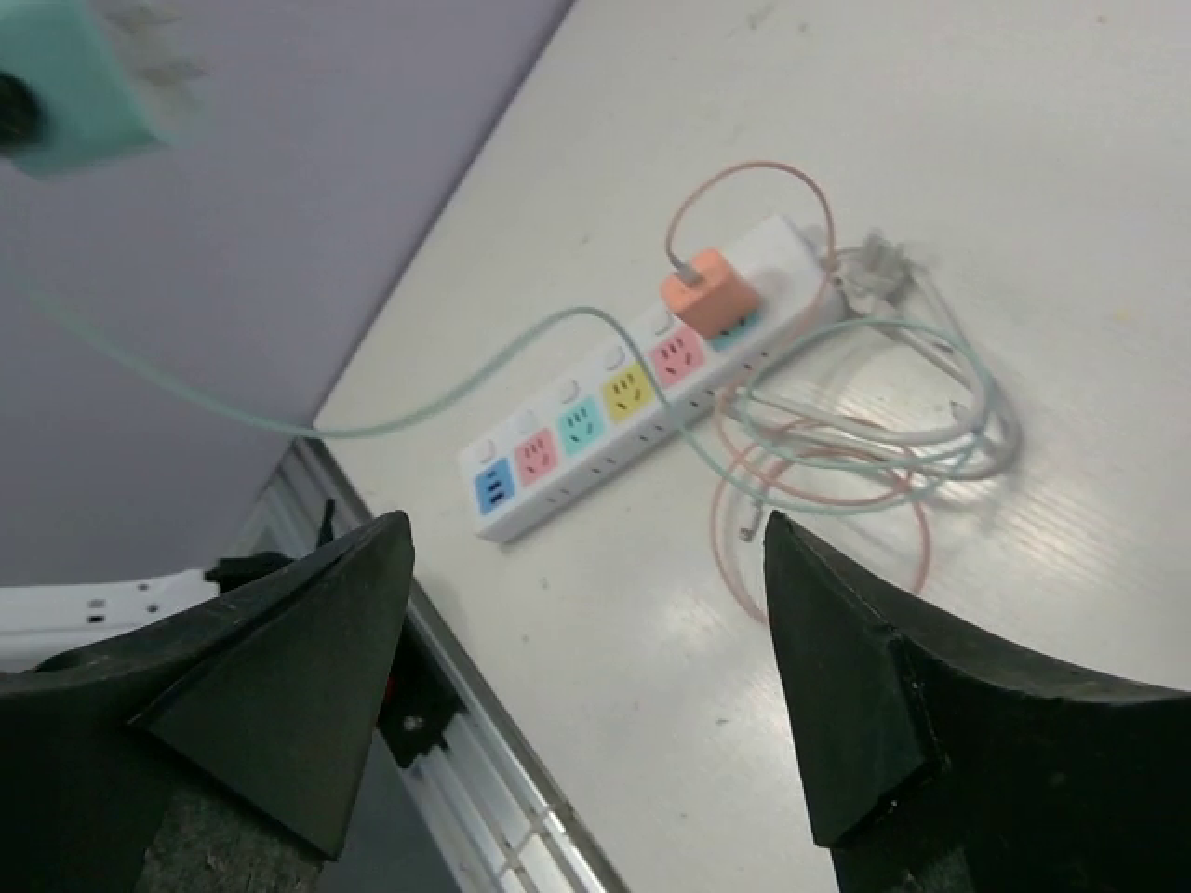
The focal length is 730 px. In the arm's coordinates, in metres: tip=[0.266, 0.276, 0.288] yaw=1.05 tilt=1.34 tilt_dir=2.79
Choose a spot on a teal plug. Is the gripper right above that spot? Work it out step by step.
Teal plug: at (93, 84)
Spot straight below the gripper: (950, 664)
Error right in the picture ≈ -0.075 m
Error up in the picture ≈ 0.099 m
Picture right, in the arm's axes = (cos(yaw), sin(yaw)) = (cos(1.05), sin(1.05)) = (0.498, 0.867)
Picture up, in the arm's axes = (-sin(yaw), cos(yaw)) = (-0.867, 0.498)
Move = error right × picture right + error up × picture up = -0.075 × (0.498, 0.867) + 0.099 × (-0.867, 0.498) = (-0.123, -0.016) m
Goal = tip + move = (0.266, 0.276) + (-0.123, -0.016) = (0.143, 0.260) m
Length of the move = √((-0.123)² + (-0.016)²) = 0.124 m
Lined up (within 0.02 m)? 0.124 ≥ 0.02, so no
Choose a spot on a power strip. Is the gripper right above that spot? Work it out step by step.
Power strip: at (598, 417)
Spot straight below the gripper: (950, 664)
Error right in the picture ≈ -0.188 m
Error up in the picture ≈ 0.171 m
Picture right, in the arm's axes = (cos(yaw), sin(yaw)) = (cos(1.05), sin(1.05)) = (0.498, 0.867)
Picture up, in the arm's axes = (-sin(yaw), cos(yaw)) = (-0.867, 0.498)
Move = error right × picture right + error up × picture up = -0.188 × (0.498, 0.867) + 0.171 × (-0.867, 0.498) = (-0.242, -0.078) m
Goal = tip + move = (0.266, 0.276) + (-0.242, -0.078) = (0.024, 0.198) m
Length of the move = √((-0.242)² + (-0.078)²) = 0.254 m
Lined up (within 0.02 m)? 0.254 ≥ 0.02, so no
